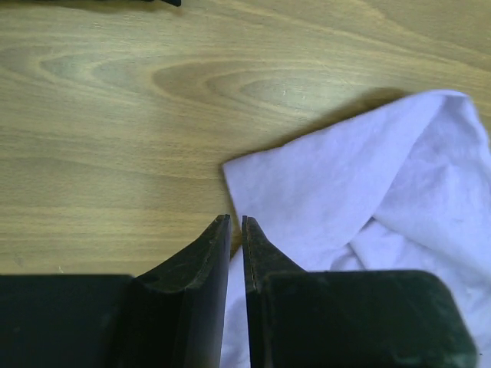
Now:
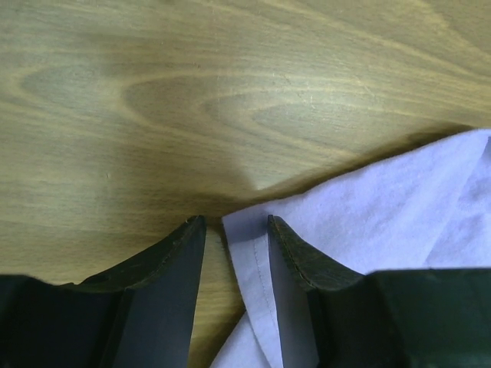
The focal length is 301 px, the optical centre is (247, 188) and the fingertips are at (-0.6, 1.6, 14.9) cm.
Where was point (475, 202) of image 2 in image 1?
[437, 155]
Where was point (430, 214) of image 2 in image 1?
[386, 160]
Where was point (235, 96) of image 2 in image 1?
[227, 75]
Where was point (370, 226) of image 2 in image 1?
[336, 170]
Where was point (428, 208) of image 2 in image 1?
[383, 155]
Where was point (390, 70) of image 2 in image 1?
[341, 51]
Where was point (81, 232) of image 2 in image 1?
[126, 172]
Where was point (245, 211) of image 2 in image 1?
[239, 161]
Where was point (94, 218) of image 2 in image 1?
[135, 162]
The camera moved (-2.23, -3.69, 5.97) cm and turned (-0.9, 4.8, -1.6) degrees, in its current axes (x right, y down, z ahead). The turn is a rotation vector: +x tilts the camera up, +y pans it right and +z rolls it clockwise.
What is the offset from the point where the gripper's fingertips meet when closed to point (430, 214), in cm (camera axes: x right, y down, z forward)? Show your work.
Same point in image 1: (386, 160)
Lens distortion: small
Corrected for the turn = (386, 160) rotated by (0.9, -4.8, 1.6) degrees = (357, 160)
Disparity in x = 357 − 430 = -73 px
Pixels from centre = 357 − 247 = 110 px
Depth = (focal length × move right − pixels from centre × move ahead) / disparity = (301 × (-2.23) − 110 × 5.97) / (-73) = (-671.23 − 656.7) / (-73) = -1327.93 / (-73) = 18.2 cm
Right of the camera = (x − centre x) × depth / focal length = (430 − 247) × 18.2 / 301 = 11.1 cm
Down from the camera = (y − centre y) × depth / focal length = (214 − 188) × 18.2 / 301 = 1.6 cm
Offset = (right, down, depth) − fingertips = (11.1, 1.6, 18.2) − (-0.6, 1.6, 14.9) = (11.7, 0.0, 3.3) cm
If I closed now, would that point be between the fingertips? no
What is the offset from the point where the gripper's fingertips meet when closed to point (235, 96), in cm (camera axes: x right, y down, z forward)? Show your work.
Same point in image 1: (227, 75)
Lens distortion: small
Corrected for the turn = (227, 75) rotated by (0.9, -4.8, 1.6) degrees = (205, 68)
Disparity in x = 205 − 235 = -30 px
Pixels from centre = 205 − 247 = -42 px
Depth = (focal length × move right − pixels from centre × move ahead) / disparity = (301 × (-2.23) − (-42) × 5.97) / (-30) = (-671.23 − (-250.74)) / (-30) = -420.49 / (-30) = 14.0 cm
Right of the camera = (x − centre x) × depth / focal length = (235 − 247) × 14.0 / 301 = -0.6 cm
Down from the camera = (y − centre y) × depth / focal length = (96 − 188) × 14.0 / 301 = -4.3 cm
Offset = (right, down, depth) − fingertips = (-0.6, -4.3, 14.0) − (-0.6, 1.6, 14.9) = (0.0, -5.9, -0.9) cm
If I closed now, would that point be between the fingertips? no
